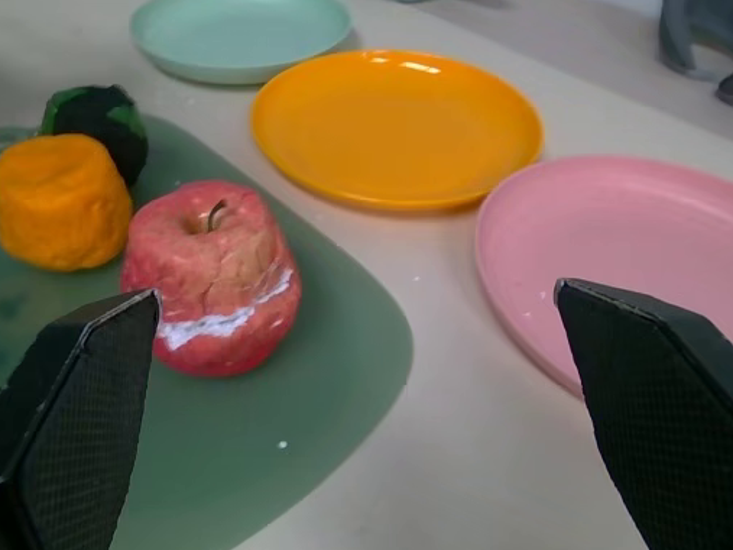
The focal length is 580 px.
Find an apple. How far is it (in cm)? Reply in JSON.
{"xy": [206, 243], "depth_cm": 21.4}
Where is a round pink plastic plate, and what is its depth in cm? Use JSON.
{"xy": [675, 233], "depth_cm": 32.2}
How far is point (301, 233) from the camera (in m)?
0.326
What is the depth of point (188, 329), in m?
0.218
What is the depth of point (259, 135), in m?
0.387
